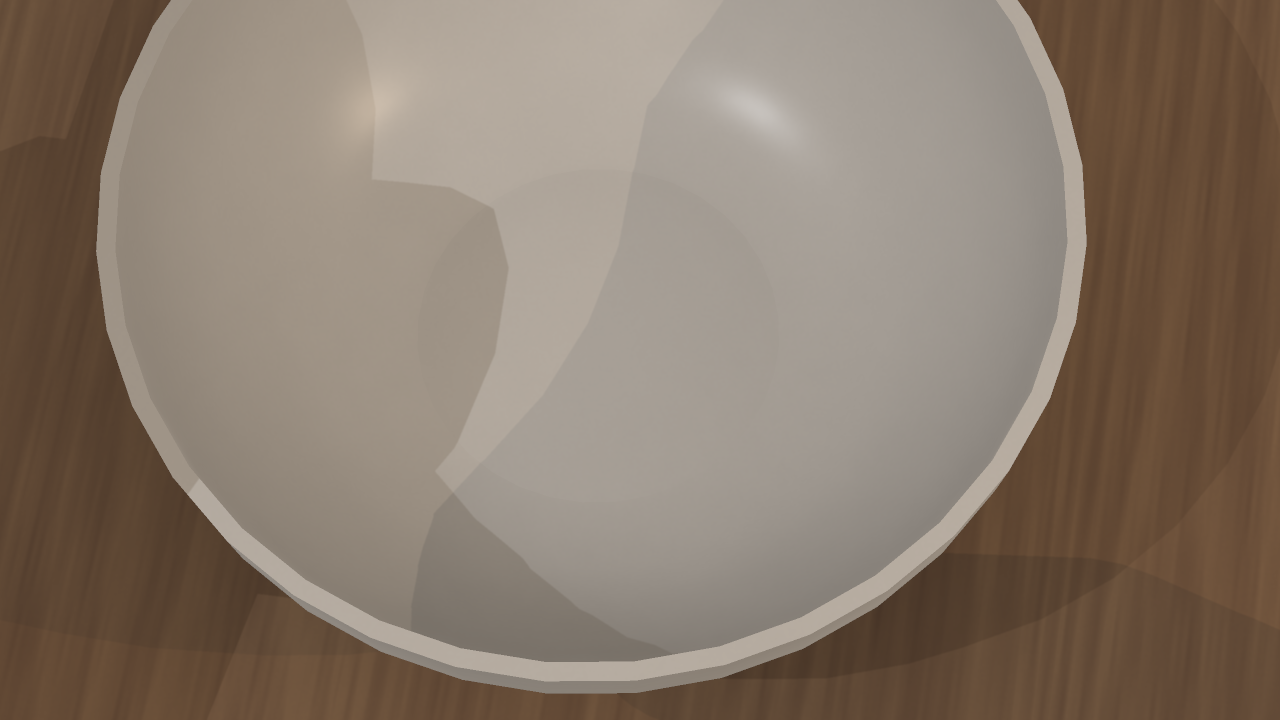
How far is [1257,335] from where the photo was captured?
608 mm

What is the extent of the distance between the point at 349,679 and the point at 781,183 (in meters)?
0.114

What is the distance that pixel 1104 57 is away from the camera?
2.062 feet

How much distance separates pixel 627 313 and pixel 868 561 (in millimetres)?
70

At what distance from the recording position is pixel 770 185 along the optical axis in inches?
24.16

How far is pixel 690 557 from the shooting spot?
58.6cm

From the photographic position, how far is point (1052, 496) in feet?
1.959

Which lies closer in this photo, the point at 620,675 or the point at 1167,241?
the point at 620,675

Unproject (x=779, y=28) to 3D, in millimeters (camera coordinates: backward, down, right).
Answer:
(-610, -57, 24)

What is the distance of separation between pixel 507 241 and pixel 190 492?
0.093m

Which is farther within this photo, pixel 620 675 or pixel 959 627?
pixel 959 627

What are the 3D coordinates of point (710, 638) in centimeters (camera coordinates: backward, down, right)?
(-56.2, 4.4, 1.1)

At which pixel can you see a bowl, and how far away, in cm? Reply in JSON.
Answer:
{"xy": [590, 310], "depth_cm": 60.7}

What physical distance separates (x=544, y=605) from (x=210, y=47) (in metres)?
0.107

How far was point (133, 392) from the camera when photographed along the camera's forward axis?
1.796 feet

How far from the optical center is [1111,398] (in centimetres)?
60.4

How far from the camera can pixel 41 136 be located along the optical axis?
62.5 centimetres
